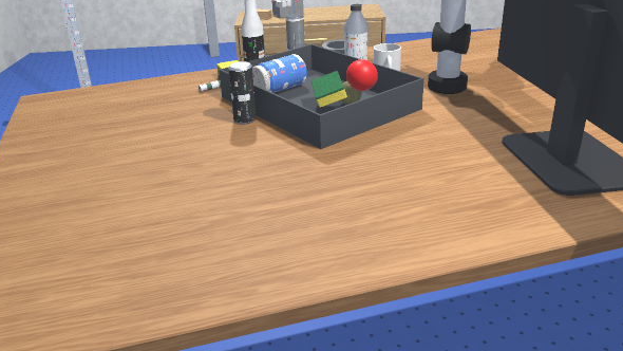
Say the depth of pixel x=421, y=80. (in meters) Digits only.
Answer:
1.23
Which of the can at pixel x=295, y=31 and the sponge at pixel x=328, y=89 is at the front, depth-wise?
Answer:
sponge
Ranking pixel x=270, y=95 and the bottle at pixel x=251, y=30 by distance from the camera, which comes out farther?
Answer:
bottle at pixel x=251, y=30
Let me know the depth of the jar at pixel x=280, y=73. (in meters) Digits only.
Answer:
1.34
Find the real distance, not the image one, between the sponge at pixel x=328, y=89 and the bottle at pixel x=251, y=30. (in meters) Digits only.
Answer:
0.36
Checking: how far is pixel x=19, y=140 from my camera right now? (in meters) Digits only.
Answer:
1.20
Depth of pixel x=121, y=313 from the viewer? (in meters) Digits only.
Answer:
0.72
